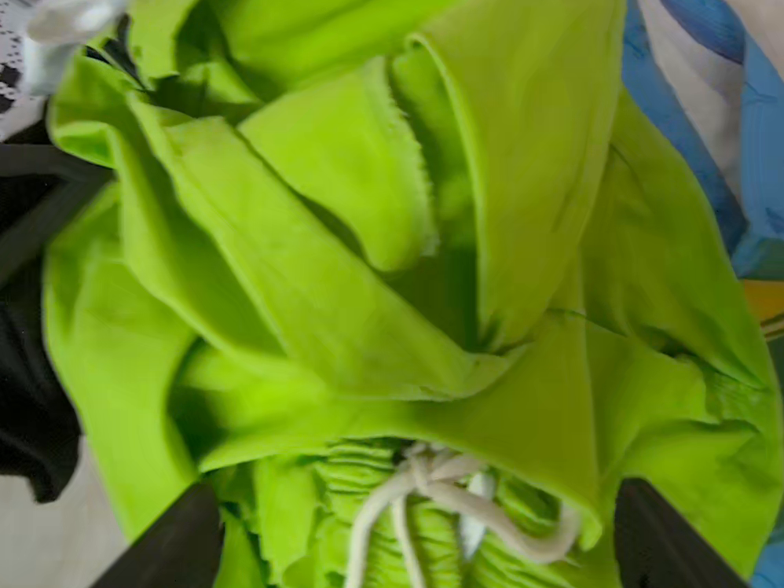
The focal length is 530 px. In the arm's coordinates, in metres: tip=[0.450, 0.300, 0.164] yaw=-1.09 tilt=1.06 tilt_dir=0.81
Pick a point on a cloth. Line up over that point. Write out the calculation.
Cloth: at (394, 240)
Going straight down, the gripper lands at: (564, 520)
Gap right in the picture ~ -0.019 m
Gap up in the picture ~ 0.064 m
Picture right, in the arm's axes = (cos(yaw), sin(yaw)) = (cos(-1.09), sin(-1.09)) = (0.462, -0.887)
Picture up, in the arm's axes = (-sin(yaw), cos(yaw)) = (0.887, 0.462)
Move = gap right * picture right + gap up * picture up = -0.019 * (0.462, -0.887) + 0.064 * (0.887, 0.462) = (0.048, 0.046) m
Goal = tip + move = (0.450, 0.300) + (0.048, 0.046) = (0.498, 0.346) m
Distance to move = sqrt(0.048**2 + 0.046**2) = 0.066 m
Lined up to begin with (within 0.02 m)? 0.066 >= 0.02, so no
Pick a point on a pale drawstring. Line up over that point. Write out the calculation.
Pale drawstring: at (431, 470)
Going straight down, the gripper lands at: (564, 520)
Gap right in the picture ~ -0.031 m
Gap up in the picture ~ 0.013 m
Picture right, in the arm's axes = (cos(yaw), sin(yaw)) = (cos(-1.09), sin(-1.09)) = (0.462, -0.887)
Picture up, in the arm's axes = (-sin(yaw), cos(yaw)) = (0.887, 0.462)
Move = gap right * picture right + gap up * picture up = -0.031 * (0.462, -0.887) + 0.013 * (0.887, 0.462) = (-0.003, 0.034) m
Goal = tip + move = (0.450, 0.300) + (-0.003, 0.034) = (0.447, 0.334) m
Distance to move = sqrt((-0.003)**2 + 0.034**2) = 0.034 m
Lined up to begin with (within 0.02 m)? 0.034 >= 0.02, so no
